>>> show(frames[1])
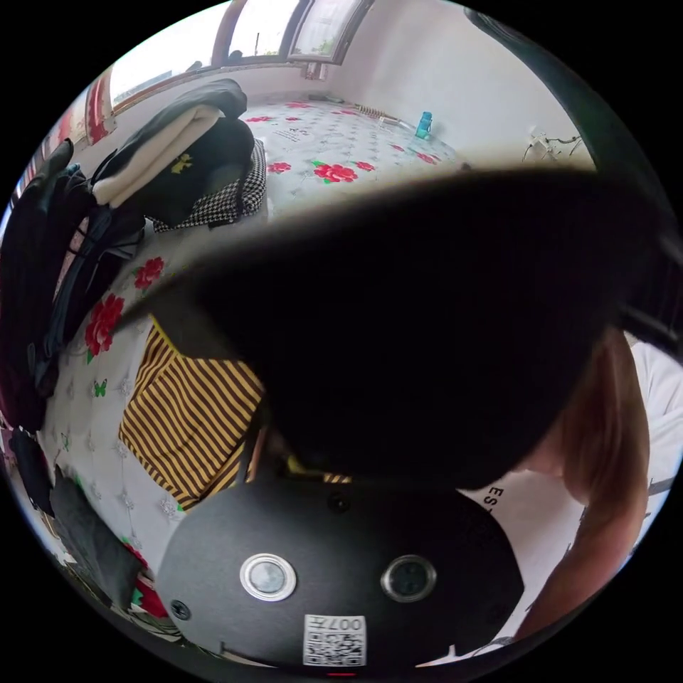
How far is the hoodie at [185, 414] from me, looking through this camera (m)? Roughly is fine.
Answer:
around 0.23m
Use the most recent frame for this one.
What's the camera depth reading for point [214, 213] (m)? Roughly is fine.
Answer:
around 0.33m
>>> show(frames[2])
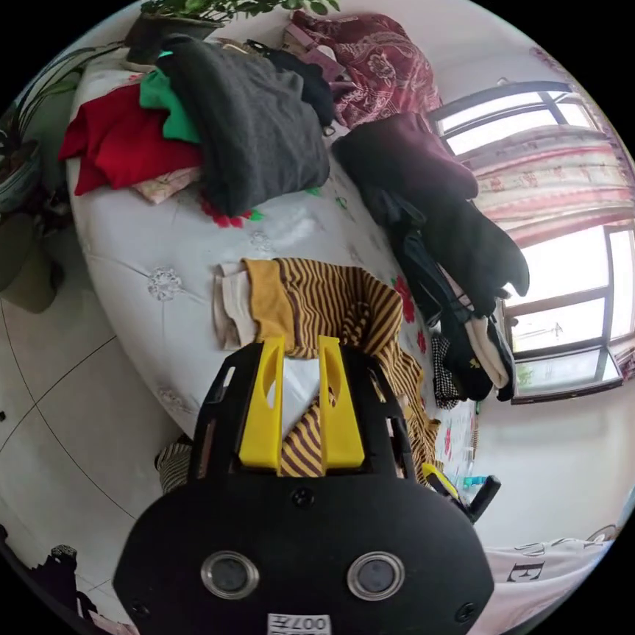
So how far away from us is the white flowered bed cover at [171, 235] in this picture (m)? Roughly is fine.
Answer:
around 0.19m
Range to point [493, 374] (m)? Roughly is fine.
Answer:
around 0.55m
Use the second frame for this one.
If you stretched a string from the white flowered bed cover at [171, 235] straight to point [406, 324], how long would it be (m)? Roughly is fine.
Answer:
around 0.59m
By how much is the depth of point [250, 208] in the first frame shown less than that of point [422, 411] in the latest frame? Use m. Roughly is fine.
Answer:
0.20m
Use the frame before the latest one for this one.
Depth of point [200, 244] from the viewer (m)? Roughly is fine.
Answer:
around 0.33m
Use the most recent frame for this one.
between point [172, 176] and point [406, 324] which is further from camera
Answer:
point [406, 324]
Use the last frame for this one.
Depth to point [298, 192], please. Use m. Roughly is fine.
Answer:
around 0.36m
